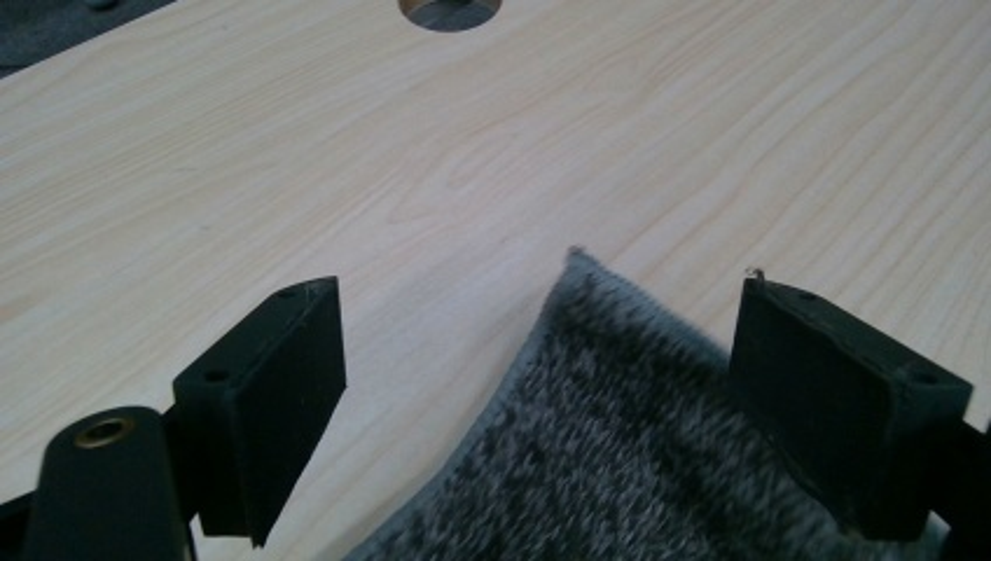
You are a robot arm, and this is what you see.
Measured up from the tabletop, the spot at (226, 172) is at 0 millimeters.
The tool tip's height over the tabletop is 53 millimeters.
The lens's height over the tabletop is 157 millimeters.
